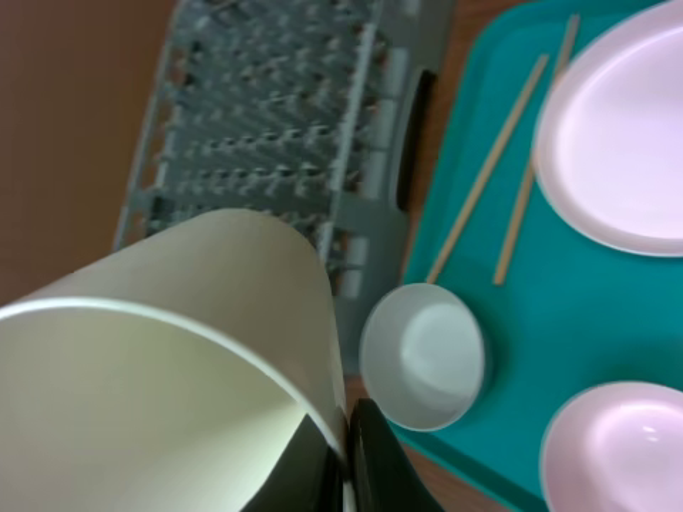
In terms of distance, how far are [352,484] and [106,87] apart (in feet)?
2.88

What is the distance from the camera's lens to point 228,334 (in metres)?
0.06

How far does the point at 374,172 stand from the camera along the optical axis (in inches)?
17.50

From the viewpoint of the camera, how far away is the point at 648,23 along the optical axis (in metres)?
0.33

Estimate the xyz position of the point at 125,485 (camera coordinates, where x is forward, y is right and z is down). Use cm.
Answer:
(10.8, -5.1, 5.4)

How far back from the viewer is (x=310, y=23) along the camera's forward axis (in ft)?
1.75

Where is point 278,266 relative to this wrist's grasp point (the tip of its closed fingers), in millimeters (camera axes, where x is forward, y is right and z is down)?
(3, -14, -32)

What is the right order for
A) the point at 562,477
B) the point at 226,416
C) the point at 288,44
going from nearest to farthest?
1. the point at 226,416
2. the point at 562,477
3. the point at 288,44

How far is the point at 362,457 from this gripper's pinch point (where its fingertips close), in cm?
2.7

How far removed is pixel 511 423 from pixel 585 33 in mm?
328

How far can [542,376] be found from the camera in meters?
0.36

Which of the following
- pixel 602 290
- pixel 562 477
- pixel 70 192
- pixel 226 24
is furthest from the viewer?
pixel 70 192

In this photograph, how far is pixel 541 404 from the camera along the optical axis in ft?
1.16

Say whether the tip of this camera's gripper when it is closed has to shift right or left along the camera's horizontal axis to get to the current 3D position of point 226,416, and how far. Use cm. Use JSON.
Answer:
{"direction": "left", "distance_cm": 3.3}

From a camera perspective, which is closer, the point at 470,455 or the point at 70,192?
the point at 470,455

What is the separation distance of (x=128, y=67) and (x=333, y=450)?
2.933ft

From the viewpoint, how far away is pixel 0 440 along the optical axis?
0.289 feet

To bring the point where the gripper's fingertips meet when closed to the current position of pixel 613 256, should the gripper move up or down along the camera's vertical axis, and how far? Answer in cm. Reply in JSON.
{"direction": "up", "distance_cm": 3.4}

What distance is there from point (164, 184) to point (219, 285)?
0.76 meters

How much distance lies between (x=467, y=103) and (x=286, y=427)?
397mm

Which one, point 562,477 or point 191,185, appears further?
point 191,185

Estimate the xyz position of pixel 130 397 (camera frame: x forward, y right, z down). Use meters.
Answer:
(0.116, -0.053, 0.036)

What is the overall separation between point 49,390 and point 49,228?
79.3cm

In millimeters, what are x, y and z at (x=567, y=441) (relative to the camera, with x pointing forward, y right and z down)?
(306, 151, 124)

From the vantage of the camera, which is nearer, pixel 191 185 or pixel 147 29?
pixel 191 185

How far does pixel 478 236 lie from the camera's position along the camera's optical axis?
1.369ft

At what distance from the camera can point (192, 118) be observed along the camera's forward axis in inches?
28.80
